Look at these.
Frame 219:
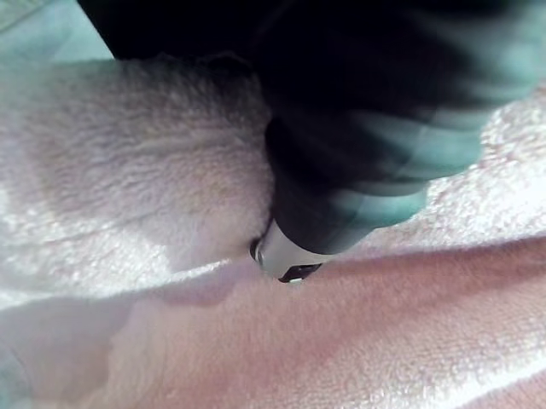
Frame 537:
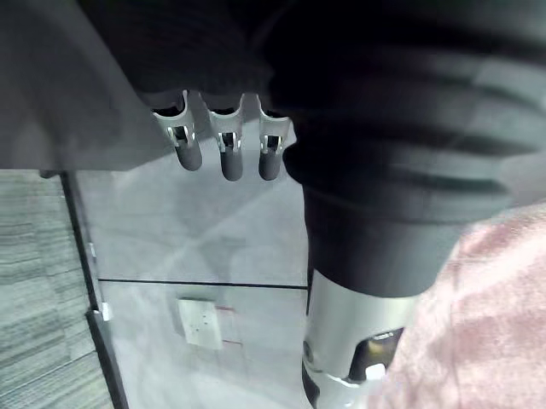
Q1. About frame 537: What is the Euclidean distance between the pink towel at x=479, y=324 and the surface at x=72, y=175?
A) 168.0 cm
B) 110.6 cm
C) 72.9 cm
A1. C) 72.9 cm

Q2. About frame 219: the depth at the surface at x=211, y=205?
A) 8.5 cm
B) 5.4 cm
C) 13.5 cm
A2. A) 8.5 cm

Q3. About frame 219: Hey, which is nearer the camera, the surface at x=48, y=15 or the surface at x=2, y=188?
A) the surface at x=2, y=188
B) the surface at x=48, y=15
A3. A) the surface at x=2, y=188

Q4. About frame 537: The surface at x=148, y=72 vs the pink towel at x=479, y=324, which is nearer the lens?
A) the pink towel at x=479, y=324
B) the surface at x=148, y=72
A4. B) the surface at x=148, y=72

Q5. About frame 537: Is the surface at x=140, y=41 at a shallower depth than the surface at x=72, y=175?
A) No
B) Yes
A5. B) Yes

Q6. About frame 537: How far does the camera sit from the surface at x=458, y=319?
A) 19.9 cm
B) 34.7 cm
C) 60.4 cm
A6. A) 19.9 cm

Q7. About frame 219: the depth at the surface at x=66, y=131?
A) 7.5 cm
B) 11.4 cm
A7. A) 7.5 cm

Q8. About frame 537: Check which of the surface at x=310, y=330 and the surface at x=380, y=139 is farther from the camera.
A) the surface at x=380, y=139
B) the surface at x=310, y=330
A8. B) the surface at x=310, y=330

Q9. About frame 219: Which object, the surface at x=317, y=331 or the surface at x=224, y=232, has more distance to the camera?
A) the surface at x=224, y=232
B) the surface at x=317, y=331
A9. B) the surface at x=317, y=331

